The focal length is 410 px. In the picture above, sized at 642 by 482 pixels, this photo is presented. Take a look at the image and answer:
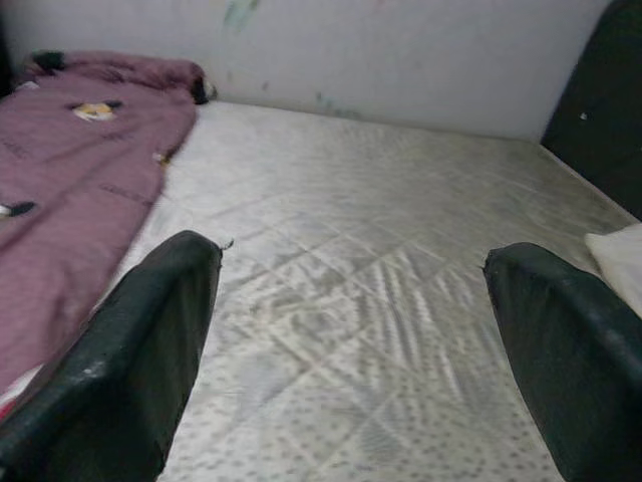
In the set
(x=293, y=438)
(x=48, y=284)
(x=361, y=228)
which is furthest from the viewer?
(x=361, y=228)

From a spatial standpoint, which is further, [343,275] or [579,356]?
[343,275]

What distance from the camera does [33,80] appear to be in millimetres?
1172

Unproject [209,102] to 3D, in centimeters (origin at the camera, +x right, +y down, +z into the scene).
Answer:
(-36.0, -43.5, 132.5)

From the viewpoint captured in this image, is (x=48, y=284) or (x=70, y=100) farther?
(x=70, y=100)

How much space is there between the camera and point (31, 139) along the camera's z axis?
90.3 cm

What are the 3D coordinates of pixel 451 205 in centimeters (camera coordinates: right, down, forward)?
(32.1, -7.9, 100.3)

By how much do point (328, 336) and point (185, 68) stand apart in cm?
97.7

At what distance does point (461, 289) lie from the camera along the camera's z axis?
2.431 ft

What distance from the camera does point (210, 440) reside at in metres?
0.455

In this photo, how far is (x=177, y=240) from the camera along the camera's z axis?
8.8 cm

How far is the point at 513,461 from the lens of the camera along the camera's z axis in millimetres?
487

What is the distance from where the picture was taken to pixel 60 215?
697 mm

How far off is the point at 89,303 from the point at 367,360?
39.5 cm

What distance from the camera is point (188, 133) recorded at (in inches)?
43.17

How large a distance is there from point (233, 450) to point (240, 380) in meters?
0.089

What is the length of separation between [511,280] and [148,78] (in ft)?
4.390

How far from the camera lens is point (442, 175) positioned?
1.146 meters

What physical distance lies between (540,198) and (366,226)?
0.579 m

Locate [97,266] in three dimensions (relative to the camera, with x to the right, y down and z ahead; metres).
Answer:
(-0.336, 0.043, 0.619)

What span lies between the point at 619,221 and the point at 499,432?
2.784 ft

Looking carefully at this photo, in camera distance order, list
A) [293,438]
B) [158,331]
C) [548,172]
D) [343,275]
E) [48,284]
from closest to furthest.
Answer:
[158,331] → [293,438] → [48,284] → [343,275] → [548,172]

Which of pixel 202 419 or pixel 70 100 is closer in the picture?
pixel 202 419
